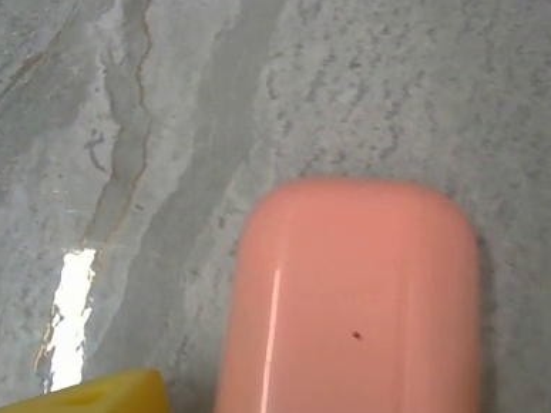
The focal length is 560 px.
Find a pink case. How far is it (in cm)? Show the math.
Pixel: (349, 406)
Opposite edges: (225, 349), (479, 349)
Apparent span = 479 - 225 = 254 px
Physical span ≈ 4.4 cm
Distance = focal length × physical span / apparent span = 560 × 4.4 / 254 = 9.7 cm
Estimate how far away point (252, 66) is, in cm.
12.9
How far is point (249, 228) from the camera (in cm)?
10.2
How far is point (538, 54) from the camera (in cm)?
13.7
